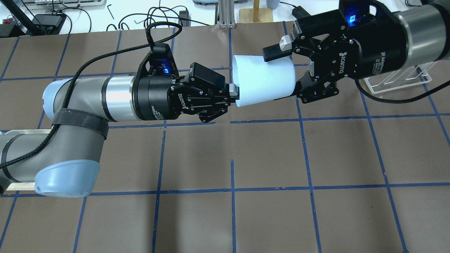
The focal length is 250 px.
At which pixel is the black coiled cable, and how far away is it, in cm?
(155, 12), 122.9 cm
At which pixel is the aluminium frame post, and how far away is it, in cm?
(226, 7), 97.0 cm
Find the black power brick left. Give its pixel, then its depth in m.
(46, 20), 1.230 m
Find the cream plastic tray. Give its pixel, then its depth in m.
(17, 186), 0.823 m
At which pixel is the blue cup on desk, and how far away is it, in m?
(272, 4), 1.181 m
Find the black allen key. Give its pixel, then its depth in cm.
(109, 10), 128.2 cm
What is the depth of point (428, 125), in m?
0.839
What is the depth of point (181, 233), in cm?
74.1
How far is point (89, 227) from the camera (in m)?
0.764
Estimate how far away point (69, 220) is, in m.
0.772
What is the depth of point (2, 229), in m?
0.772
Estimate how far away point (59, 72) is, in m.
1.016
